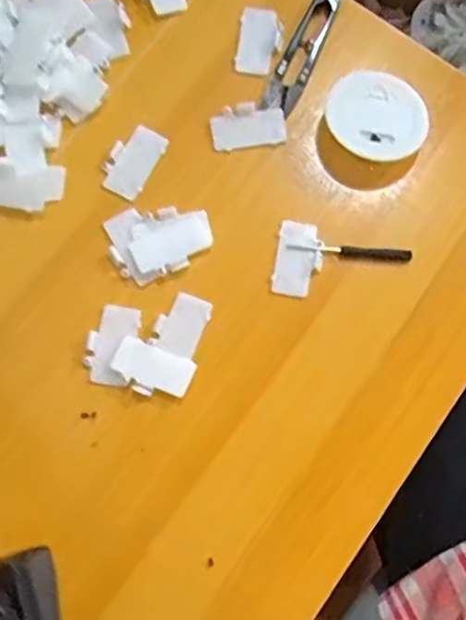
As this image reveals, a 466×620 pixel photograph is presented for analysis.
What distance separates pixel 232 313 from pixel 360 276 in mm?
85

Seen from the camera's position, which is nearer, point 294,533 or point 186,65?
point 294,533

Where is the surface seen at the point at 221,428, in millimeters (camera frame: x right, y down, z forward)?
(-7, 71, 398)

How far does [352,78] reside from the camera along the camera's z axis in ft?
1.381

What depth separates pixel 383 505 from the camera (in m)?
0.415

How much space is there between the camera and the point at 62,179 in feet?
1.399

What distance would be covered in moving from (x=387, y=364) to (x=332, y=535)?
0.114 metres

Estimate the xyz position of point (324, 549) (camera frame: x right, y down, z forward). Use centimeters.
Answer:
(5.8, 15.1, 41.0)

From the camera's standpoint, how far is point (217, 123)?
43.5 centimetres

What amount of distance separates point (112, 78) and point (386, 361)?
0.253 meters

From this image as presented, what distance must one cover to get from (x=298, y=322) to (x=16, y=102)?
22.1 cm

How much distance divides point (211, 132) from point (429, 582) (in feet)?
1.026

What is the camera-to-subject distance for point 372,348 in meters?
0.418

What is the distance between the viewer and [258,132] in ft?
1.423

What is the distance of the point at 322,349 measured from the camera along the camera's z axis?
409mm

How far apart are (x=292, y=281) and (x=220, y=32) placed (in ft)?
0.580

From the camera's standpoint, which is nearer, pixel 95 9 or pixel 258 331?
pixel 258 331

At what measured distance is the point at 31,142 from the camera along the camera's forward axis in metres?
0.424

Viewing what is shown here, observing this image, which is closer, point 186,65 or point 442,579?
point 442,579

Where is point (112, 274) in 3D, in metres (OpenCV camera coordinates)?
(-0.073, -0.022, 0.415)

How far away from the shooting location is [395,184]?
421mm
